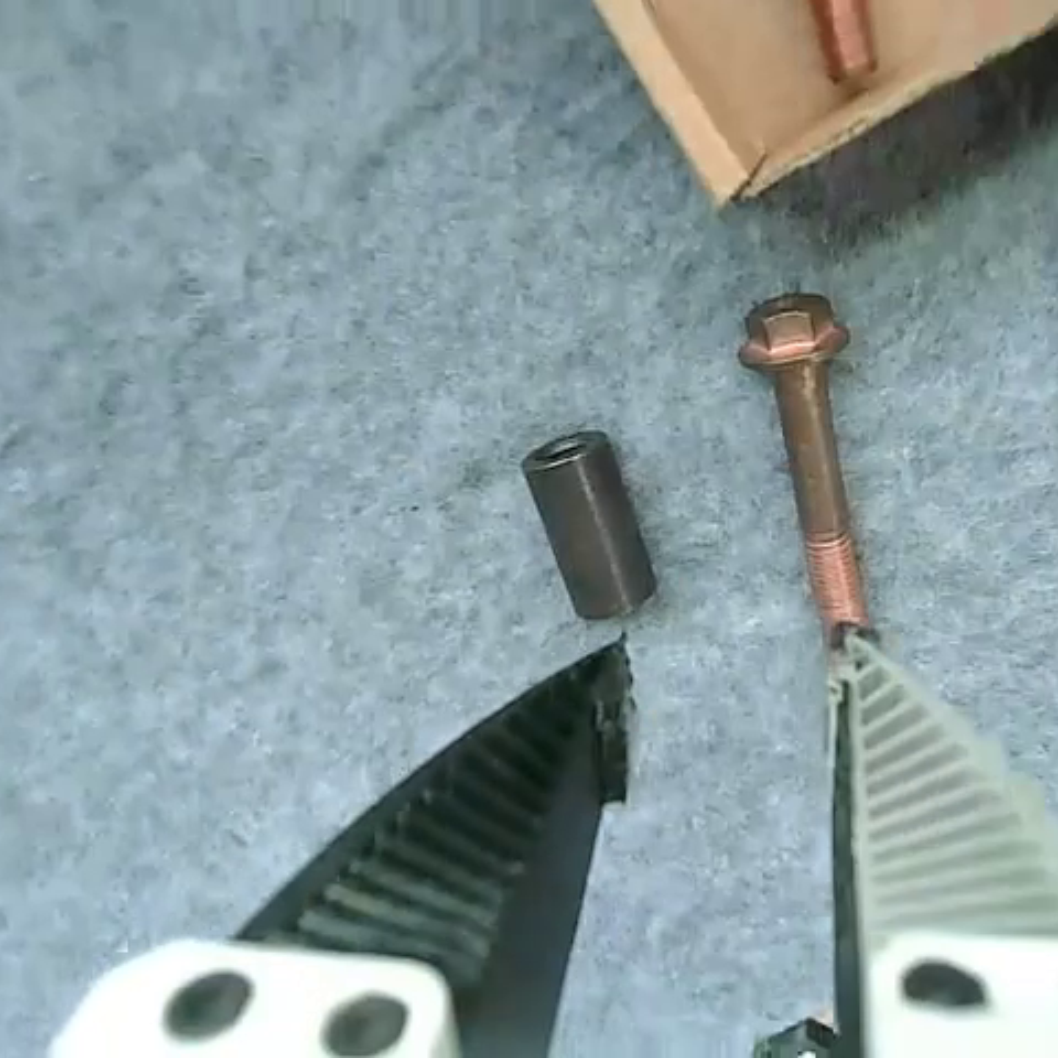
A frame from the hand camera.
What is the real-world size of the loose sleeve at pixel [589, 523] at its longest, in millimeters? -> 37mm
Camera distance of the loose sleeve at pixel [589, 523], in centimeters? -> 18.8cm
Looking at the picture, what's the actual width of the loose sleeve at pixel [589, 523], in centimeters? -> 1.7cm
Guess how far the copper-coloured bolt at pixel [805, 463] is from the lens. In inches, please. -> 7.3in
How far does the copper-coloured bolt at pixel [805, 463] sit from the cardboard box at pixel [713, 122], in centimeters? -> 6.7cm
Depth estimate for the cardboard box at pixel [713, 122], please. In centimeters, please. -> 14.1cm
